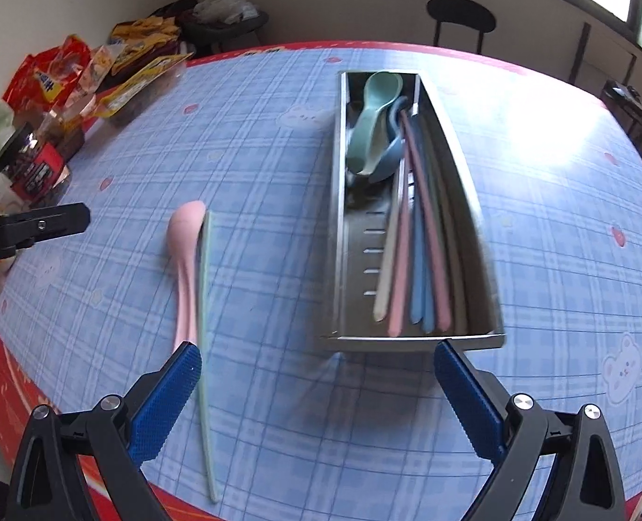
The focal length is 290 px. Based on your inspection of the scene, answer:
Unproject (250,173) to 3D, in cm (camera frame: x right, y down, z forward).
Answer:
(-6.6, -8.2, 25.8)

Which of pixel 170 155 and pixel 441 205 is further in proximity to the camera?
pixel 170 155

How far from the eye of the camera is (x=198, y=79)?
0.404 metres

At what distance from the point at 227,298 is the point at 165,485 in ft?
0.500

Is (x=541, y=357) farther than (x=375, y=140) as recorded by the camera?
No

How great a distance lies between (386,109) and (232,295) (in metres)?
0.211

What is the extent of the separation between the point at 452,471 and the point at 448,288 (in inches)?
4.72

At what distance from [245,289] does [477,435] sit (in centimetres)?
17.3

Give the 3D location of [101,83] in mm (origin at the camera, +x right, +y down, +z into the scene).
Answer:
(-668, -543, 561)

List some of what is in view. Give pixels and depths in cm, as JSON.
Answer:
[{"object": "pink spoon", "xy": [186, 248], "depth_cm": 20.9}, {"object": "tray", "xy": [411, 342], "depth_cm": 13.2}, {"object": "blue spoon", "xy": [392, 154], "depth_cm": 20.5}, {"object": "teal spoon", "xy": [373, 107], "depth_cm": 22.8}]

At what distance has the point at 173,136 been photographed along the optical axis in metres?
0.319

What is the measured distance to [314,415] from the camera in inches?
6.13

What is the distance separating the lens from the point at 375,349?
0.134m

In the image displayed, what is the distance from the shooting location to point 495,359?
0.155 m

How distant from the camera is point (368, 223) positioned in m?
0.214

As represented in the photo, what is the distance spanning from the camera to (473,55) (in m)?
0.363

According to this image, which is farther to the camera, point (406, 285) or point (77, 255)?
point (77, 255)

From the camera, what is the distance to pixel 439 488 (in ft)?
0.400
